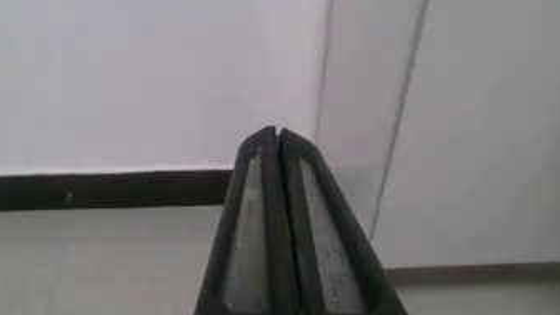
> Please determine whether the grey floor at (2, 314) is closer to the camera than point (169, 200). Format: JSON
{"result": true}
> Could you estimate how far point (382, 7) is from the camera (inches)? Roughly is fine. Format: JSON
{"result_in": 18}
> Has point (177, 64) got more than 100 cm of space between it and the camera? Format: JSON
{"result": false}
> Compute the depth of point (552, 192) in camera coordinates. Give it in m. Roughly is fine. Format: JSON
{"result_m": 0.55}
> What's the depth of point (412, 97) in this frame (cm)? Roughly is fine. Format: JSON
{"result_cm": 45}
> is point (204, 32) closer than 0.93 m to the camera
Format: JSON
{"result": true}
